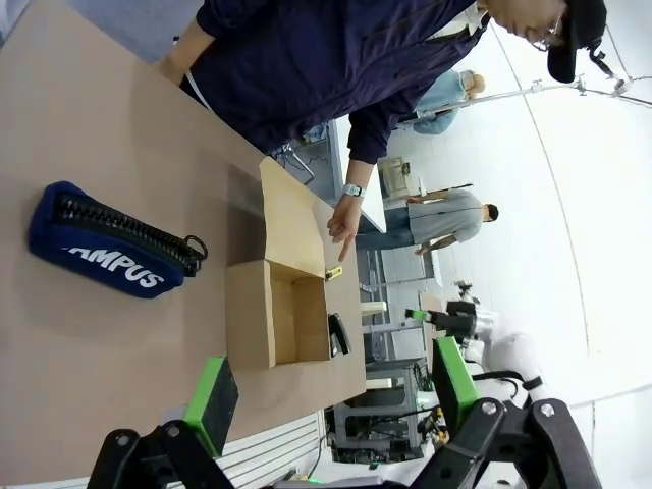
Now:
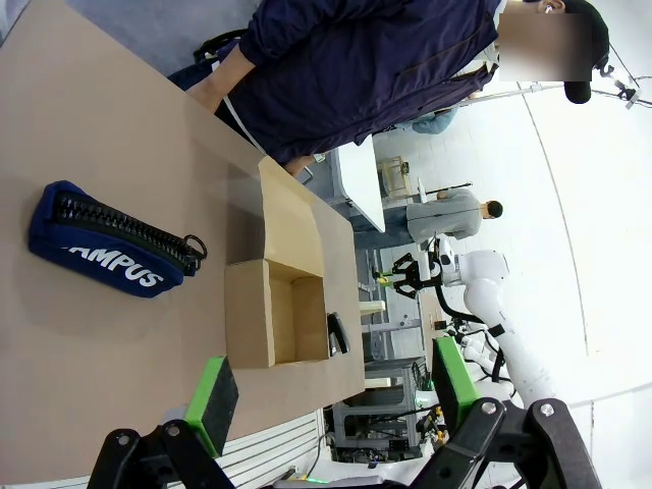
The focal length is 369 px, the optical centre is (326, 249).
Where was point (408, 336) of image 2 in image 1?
[409, 337]
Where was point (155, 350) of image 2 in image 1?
[155, 351]
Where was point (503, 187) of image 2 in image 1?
[504, 188]
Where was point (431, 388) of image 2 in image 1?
[432, 389]
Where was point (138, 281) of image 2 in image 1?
[138, 282]
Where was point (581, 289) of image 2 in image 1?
[582, 290]
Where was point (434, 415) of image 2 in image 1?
[435, 415]
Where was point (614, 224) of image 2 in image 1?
[615, 225]
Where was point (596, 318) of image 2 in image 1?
[597, 318]
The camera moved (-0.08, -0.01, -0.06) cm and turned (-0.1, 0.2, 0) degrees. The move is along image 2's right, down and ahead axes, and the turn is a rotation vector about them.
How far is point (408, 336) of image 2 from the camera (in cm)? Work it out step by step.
Same point in image 1: (409, 337)
Lens distortion: small
With the camera's turn undone = (409, 337) rotated by (0.1, -0.2, 0) degrees = (408, 336)
Parallax in x = 408 - 408 = 0 px, too small to triangulate
Depth ~ 376.3 cm
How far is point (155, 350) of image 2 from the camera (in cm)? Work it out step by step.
Same point in image 1: (155, 351)
Lens distortion: too large to triangulate
Depth ~ 45.7 cm
